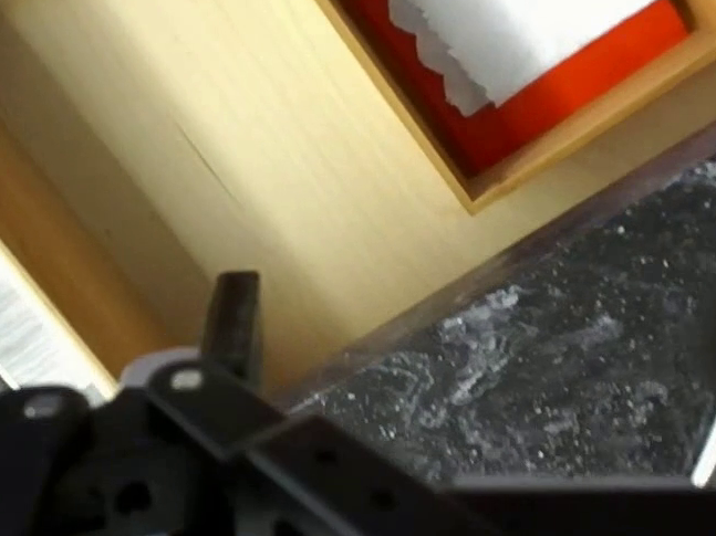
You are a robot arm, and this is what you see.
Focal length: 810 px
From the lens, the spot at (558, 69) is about 42 cm away.
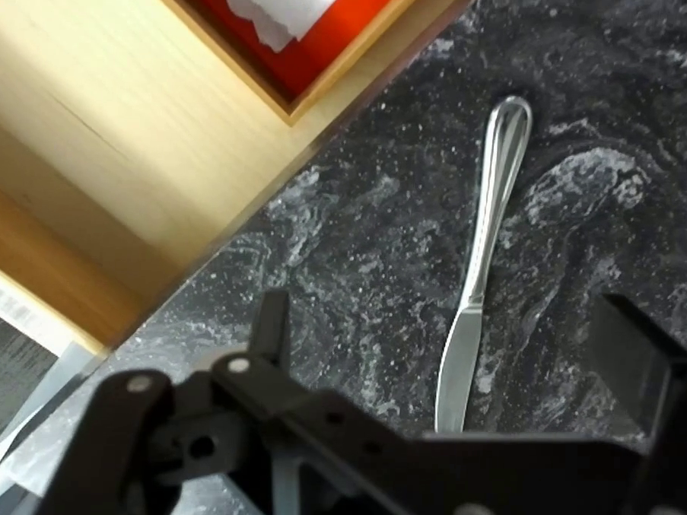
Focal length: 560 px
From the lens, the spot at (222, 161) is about 43 cm away.
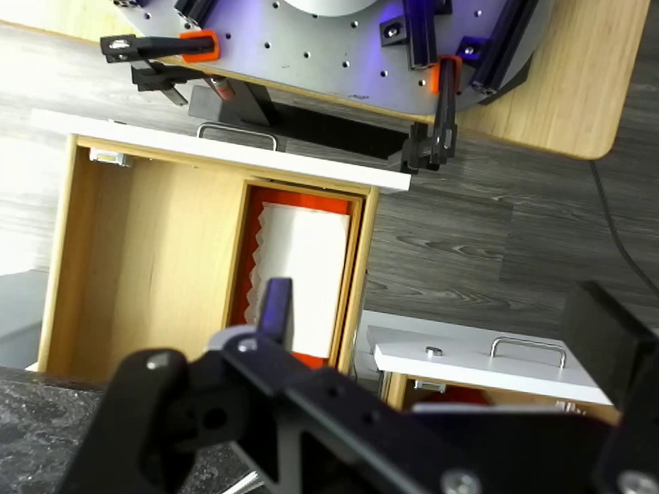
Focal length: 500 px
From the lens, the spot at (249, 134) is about 128 cm away.
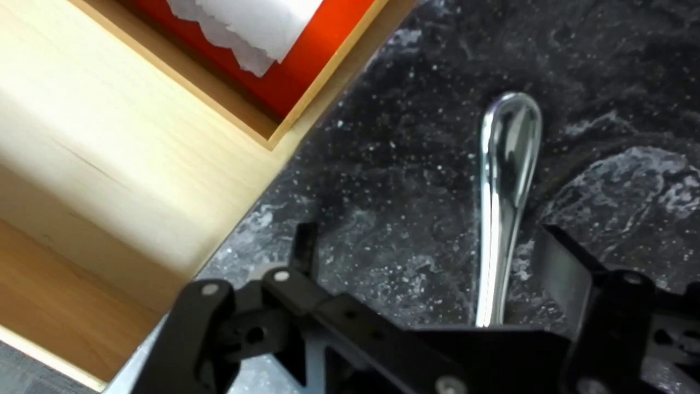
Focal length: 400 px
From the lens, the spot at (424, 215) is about 16 cm away.
